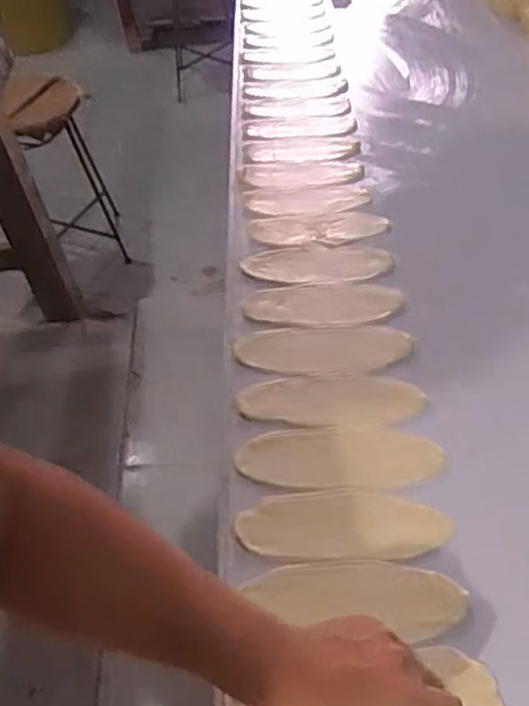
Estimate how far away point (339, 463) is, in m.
0.708
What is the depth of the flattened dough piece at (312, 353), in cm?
82.2
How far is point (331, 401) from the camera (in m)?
0.766
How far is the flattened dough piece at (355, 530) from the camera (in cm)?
66.0
